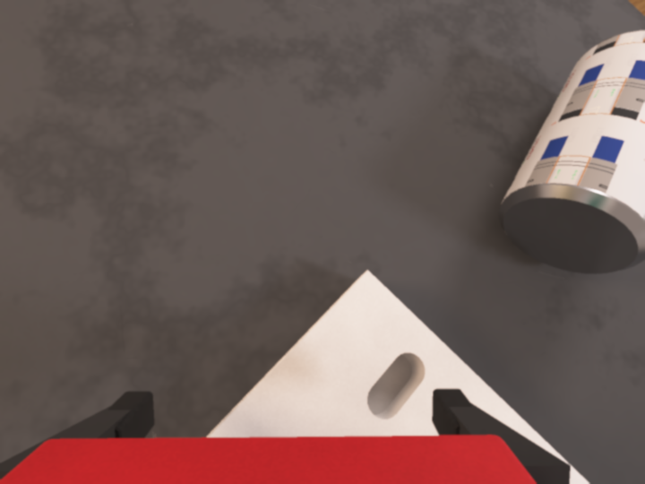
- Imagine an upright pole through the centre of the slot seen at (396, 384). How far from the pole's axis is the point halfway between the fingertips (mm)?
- 47 mm.
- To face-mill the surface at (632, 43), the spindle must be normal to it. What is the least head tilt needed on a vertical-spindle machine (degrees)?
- 42 deg.
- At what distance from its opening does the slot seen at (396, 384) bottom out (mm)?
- 17 mm.
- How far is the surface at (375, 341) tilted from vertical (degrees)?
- 90 deg.
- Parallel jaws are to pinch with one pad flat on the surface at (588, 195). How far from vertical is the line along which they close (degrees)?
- 49 deg.
